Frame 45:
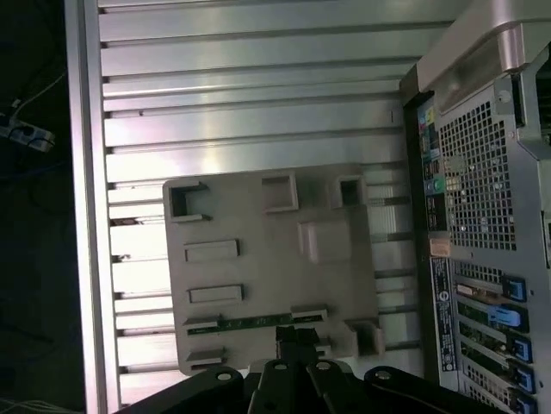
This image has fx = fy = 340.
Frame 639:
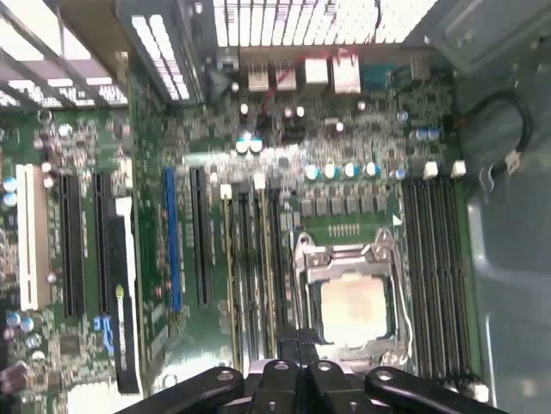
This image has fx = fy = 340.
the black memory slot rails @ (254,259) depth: 0.225 m
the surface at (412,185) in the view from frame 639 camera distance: 0.234 m
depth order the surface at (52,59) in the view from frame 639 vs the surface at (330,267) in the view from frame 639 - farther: the surface at (330,267) in the view from frame 639
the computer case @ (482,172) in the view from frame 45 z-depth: 0.264 m
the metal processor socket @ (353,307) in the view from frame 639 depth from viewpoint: 0.224 m
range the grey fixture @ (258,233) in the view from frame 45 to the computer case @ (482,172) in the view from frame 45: 0.212 m
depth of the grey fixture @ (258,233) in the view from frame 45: 0.364 m
